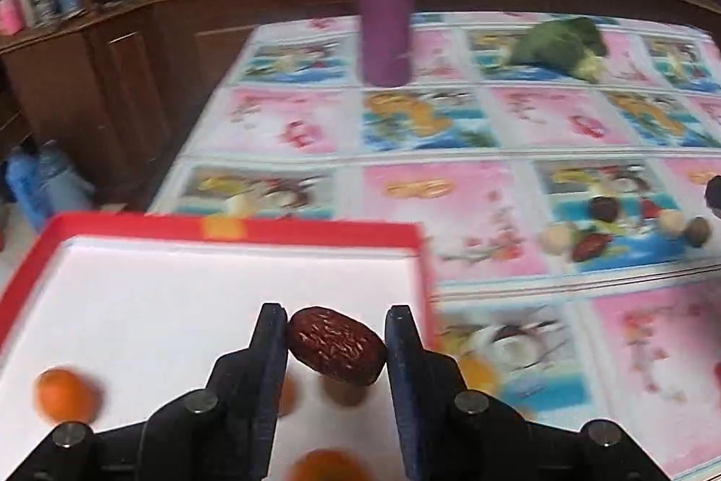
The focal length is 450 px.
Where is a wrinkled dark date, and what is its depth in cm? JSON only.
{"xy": [339, 346], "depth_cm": 11.2}
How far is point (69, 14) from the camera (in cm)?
127.3
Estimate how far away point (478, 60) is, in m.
0.54
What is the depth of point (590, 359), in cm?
21.3
